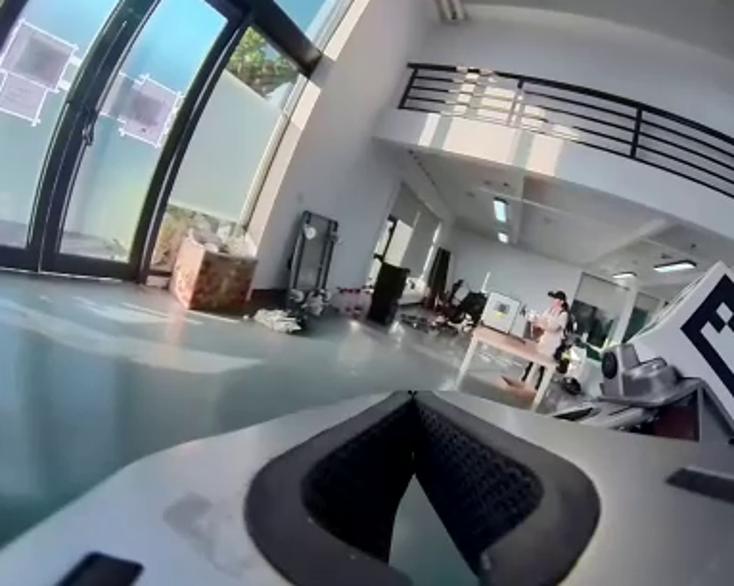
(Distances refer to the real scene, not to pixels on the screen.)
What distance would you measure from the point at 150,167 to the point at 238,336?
1.50 meters

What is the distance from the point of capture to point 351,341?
3014 mm

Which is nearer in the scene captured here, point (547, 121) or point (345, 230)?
point (547, 121)

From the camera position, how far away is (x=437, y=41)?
331.8 centimetres

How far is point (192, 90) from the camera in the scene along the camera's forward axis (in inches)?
73.52

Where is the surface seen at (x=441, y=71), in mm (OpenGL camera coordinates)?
(983, 3100, -3257)

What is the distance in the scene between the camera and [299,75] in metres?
2.63

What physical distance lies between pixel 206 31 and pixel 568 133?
381.6 cm

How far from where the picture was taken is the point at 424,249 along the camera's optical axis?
648.6 centimetres

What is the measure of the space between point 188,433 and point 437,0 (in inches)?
214.39

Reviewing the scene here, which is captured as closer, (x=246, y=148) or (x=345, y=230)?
(x=246, y=148)

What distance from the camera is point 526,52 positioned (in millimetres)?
2677

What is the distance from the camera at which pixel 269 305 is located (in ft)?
10.08

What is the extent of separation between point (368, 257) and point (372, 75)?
278.6cm

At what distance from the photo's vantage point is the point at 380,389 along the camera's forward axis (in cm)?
216.9

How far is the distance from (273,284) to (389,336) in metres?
1.58

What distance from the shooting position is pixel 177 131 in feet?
6.38

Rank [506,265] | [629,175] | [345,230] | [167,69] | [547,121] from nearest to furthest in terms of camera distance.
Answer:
1. [167,69]
2. [629,175]
3. [547,121]
4. [345,230]
5. [506,265]

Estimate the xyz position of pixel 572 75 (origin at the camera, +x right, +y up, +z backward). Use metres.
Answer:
(2.485, 2.646, -2.406)

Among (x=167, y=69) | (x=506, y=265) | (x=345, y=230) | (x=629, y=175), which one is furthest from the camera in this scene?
(x=506, y=265)

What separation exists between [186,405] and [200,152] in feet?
6.84

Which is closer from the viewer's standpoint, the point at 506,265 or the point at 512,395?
the point at 512,395

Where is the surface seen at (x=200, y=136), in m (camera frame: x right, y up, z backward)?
(-1.497, 1.301, -2.168)
